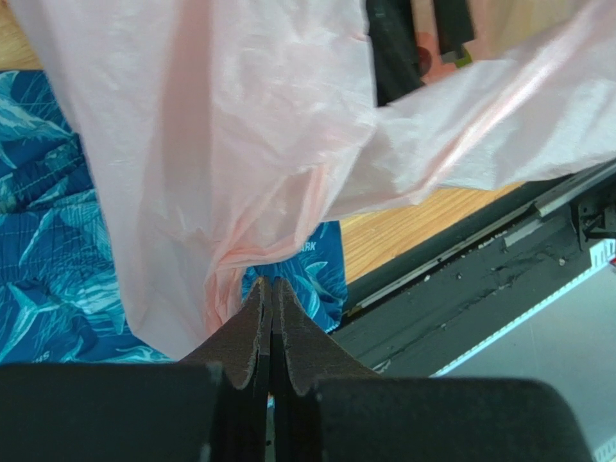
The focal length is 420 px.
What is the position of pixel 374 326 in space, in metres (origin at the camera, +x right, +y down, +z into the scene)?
(0.065, 0.095, 0.419)

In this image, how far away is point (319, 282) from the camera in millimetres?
368

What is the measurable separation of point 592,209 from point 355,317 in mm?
320

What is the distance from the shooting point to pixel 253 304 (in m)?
0.11

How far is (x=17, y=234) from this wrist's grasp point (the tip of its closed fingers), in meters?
0.18

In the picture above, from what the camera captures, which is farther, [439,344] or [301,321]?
[439,344]

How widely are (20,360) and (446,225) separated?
1.226 ft

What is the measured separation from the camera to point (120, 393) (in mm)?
30

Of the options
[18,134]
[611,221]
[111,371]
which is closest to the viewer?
[111,371]

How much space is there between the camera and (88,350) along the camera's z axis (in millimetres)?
266

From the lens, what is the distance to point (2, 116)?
0.758 ft

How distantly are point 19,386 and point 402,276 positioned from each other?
0.41 metres

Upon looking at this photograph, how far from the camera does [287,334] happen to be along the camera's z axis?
0.09 metres

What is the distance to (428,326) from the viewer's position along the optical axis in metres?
0.45

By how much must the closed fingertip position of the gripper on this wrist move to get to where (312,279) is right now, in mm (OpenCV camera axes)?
(16, 22, 214)

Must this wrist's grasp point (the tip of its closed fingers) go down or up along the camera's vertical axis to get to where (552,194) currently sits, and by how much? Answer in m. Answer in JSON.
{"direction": "up", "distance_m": 0.062}

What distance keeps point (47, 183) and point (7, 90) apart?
58mm

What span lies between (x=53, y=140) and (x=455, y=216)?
35.7 cm

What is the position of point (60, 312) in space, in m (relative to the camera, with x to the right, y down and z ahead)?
(-0.156, 0.051, 0.249)

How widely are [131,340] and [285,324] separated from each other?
0.22 m

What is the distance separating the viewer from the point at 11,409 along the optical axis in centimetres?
2.9

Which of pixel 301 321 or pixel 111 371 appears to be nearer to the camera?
pixel 111 371

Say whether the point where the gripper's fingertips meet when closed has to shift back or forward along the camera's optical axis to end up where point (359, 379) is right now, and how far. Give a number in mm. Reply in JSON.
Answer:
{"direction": "back", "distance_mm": 115}

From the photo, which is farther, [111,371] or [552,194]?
[552,194]

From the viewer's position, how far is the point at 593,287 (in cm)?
56.0

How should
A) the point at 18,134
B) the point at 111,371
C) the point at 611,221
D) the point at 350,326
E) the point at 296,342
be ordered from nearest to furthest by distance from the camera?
the point at 111,371 < the point at 296,342 < the point at 18,134 < the point at 350,326 < the point at 611,221

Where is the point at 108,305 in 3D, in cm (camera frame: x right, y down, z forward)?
(-13.2, 4.9, 26.3)
